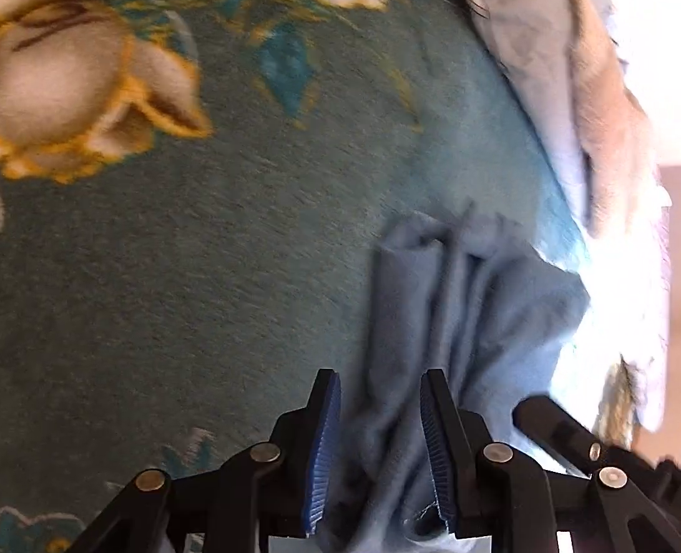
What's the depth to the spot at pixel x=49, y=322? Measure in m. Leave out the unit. 0.149
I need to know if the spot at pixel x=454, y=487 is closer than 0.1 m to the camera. yep
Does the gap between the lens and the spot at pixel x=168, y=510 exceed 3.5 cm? yep
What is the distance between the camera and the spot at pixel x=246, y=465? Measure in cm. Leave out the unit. 7.5
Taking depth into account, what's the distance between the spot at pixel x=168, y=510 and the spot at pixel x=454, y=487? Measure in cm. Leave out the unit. 6.1
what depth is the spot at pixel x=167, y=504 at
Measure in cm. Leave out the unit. 6.4
